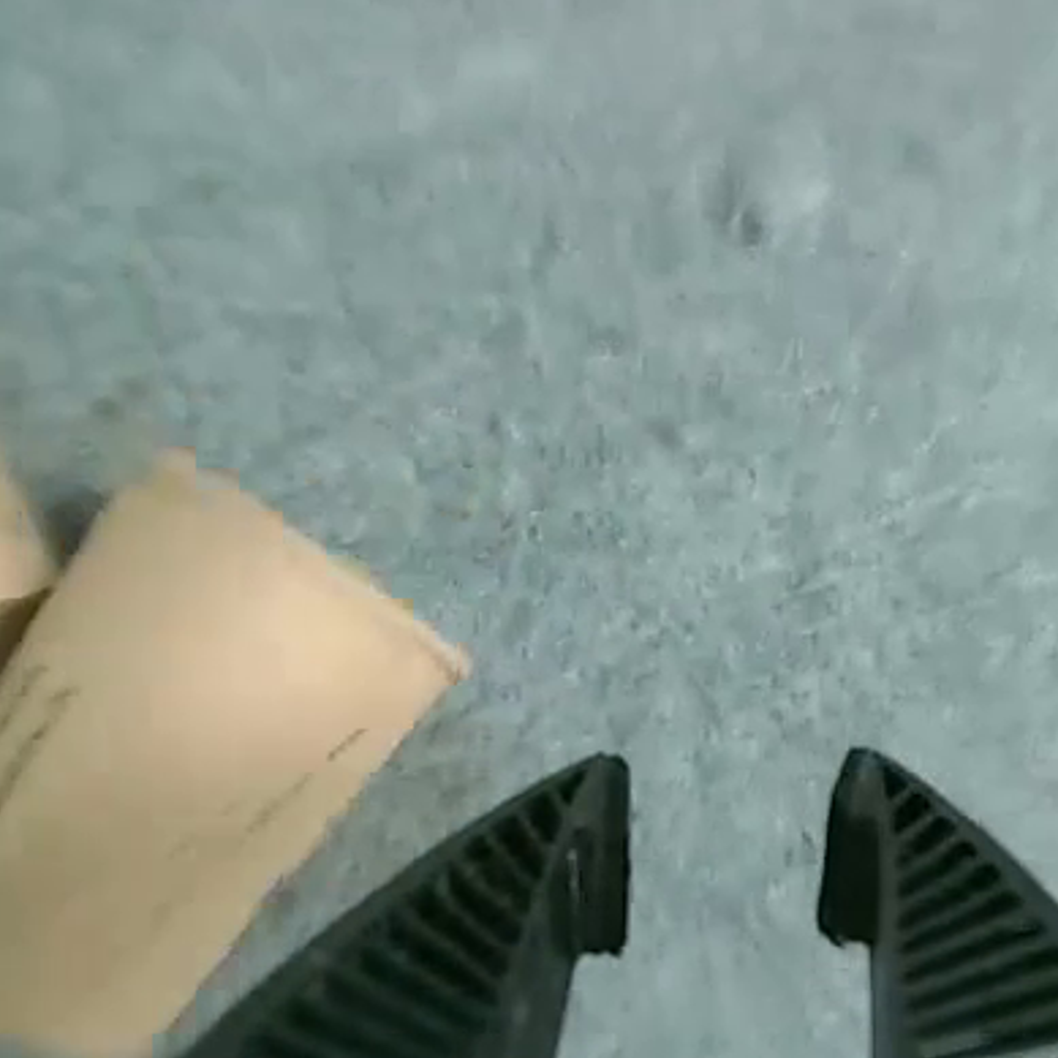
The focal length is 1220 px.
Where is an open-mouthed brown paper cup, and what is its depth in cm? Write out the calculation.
Location: (213, 678)
Endpoints: (3, 672), (267, 890)
Size in pixels = √((267 - 3)² + (890 - 672)²) = 342 px
Actual size ≈ 5.6 cm
Depth = focal length × actual size / size in pixels = 1220 × 5.6 / 342 = 20.0 cm
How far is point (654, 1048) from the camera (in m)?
0.25
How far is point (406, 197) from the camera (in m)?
0.31
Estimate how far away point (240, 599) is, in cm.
19.4
